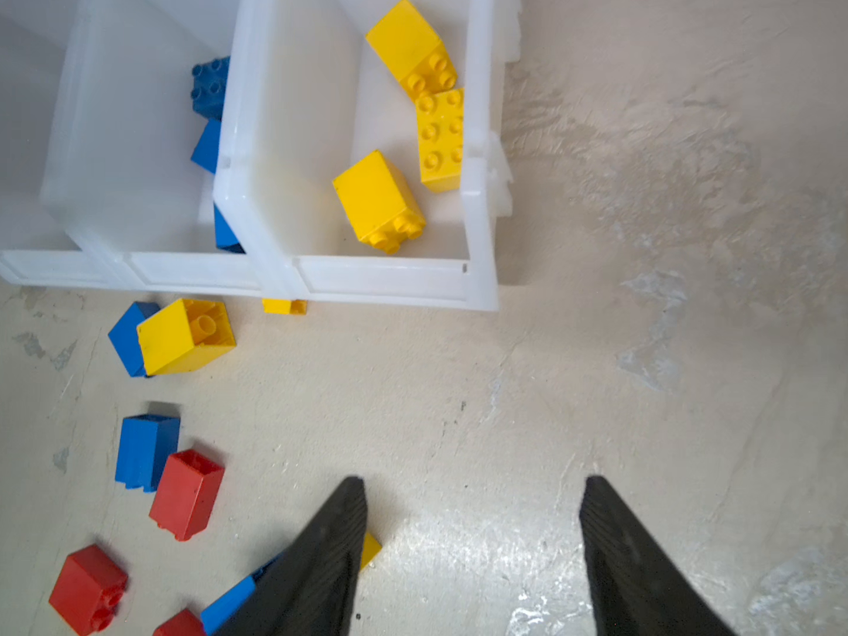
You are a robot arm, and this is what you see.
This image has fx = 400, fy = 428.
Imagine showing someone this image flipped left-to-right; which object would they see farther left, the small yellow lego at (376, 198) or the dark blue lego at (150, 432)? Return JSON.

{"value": "the small yellow lego"}

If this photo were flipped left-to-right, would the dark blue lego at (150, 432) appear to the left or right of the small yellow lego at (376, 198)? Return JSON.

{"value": "right"}

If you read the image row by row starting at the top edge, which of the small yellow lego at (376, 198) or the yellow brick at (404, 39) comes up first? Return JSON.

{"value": "the yellow brick"}

